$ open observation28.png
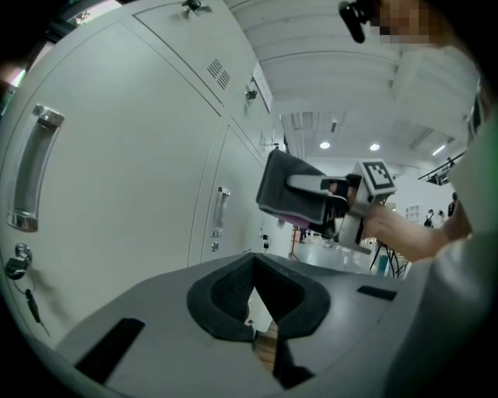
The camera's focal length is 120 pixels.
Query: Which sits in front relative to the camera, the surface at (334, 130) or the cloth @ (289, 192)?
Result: cloth @ (289, 192)
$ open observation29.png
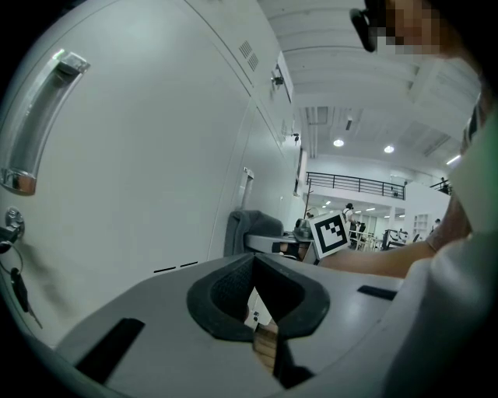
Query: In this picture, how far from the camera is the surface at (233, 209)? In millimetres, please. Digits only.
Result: 215
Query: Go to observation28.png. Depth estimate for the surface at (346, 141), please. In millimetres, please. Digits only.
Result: 4248
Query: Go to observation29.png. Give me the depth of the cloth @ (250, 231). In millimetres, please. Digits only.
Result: 225
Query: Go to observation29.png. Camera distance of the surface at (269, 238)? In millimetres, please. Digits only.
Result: 201
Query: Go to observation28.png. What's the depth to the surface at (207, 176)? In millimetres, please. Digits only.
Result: 209
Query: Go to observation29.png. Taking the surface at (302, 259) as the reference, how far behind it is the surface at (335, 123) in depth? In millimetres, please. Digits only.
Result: 3449
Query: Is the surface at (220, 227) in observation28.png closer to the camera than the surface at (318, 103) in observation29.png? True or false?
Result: true
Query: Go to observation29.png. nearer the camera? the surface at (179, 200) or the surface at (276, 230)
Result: surface at (179, 200)
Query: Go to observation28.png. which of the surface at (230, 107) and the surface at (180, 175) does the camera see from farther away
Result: surface at (230, 107)
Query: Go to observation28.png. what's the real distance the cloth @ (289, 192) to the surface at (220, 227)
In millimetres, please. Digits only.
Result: 163
